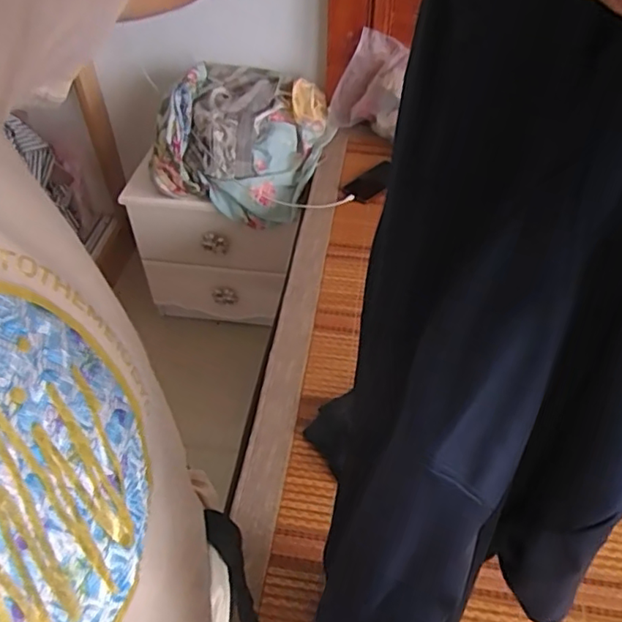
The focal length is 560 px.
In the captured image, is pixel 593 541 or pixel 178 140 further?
pixel 178 140

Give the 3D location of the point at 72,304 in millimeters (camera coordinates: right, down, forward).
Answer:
(-102, -3, 241)

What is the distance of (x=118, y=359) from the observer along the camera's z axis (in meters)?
0.26

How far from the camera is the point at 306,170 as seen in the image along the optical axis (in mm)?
1388

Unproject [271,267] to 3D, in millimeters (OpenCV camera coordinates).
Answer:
(-107, -116, 1503)

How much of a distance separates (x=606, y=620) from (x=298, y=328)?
2.013ft

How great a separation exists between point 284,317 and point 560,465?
2.714 ft

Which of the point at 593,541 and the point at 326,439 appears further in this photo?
the point at 326,439

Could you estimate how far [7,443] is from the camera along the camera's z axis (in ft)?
0.63

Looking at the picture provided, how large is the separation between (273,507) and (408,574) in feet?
1.84

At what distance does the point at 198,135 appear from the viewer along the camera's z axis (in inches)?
53.34

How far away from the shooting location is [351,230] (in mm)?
1201

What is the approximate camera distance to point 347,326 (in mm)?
1025

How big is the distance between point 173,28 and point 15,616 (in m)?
1.50

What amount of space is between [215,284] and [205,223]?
0.671 feet

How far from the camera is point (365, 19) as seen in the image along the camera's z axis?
1.38 meters

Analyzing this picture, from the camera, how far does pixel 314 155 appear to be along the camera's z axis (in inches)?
55.33

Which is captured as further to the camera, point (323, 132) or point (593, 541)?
point (323, 132)

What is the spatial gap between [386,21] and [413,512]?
1397 millimetres

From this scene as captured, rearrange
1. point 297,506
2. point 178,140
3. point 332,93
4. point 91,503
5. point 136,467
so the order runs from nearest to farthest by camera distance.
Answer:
point 91,503, point 136,467, point 297,506, point 178,140, point 332,93

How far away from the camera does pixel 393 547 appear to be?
251 mm

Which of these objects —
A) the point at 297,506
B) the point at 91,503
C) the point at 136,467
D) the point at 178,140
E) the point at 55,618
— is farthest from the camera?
the point at 178,140

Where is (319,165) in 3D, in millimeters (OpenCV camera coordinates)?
(21, -358, 1379)
